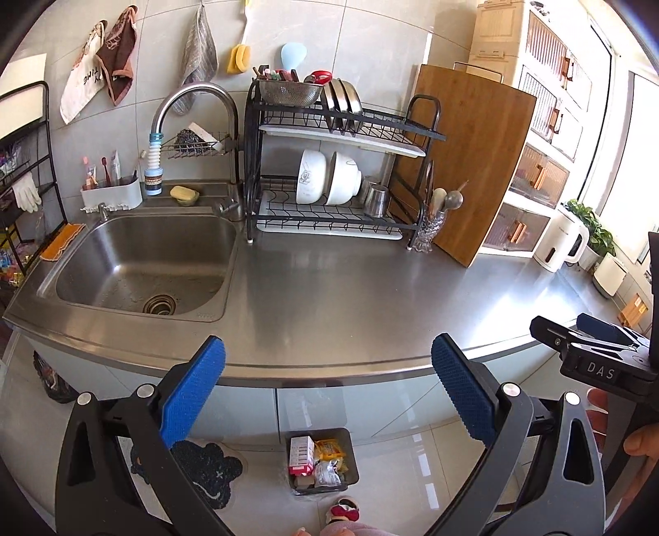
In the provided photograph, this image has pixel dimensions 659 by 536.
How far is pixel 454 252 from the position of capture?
656mm

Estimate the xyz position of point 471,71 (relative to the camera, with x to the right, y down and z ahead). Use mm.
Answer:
(379, -517, 449)

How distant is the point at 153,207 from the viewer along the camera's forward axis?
0.648m

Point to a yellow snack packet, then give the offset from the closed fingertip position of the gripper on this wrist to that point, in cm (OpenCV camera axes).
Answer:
(330,448), offset (0.3, 52.3, 49.7)

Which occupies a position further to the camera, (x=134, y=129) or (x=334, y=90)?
(x=134, y=129)

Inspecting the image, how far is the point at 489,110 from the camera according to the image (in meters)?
0.434

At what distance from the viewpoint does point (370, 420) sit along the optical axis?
0.656 m

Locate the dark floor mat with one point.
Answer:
[206,470]

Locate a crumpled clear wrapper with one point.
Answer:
(328, 473)

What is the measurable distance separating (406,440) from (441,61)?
1.479 meters

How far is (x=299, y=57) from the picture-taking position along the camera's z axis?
493 millimetres

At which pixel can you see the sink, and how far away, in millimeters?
(144,268), 713 millimeters

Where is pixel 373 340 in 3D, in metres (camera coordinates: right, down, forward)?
(0.074, 0.128, 0.414)

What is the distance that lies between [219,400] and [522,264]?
1.000m

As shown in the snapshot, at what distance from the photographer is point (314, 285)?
0.498m

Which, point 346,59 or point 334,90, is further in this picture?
point 346,59

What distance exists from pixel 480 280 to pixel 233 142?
2.390ft

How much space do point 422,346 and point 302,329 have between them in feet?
0.702

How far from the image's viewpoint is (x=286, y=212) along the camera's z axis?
62.6 centimetres

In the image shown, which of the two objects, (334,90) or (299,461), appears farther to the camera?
(299,461)

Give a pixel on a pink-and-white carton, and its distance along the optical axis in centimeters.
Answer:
(302, 456), 57.4 centimeters

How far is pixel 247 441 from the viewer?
29.43 inches
